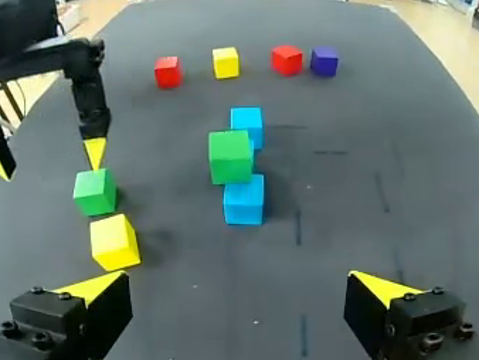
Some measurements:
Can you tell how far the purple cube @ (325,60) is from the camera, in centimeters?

I'd say 37.3cm.

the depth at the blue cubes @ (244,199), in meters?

It's 0.225m away.

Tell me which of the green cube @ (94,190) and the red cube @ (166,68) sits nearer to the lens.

The green cube is in front.

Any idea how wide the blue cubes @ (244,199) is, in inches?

It's about 1.2in across.

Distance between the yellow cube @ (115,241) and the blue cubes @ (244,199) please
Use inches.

That's roughly 4.0in.

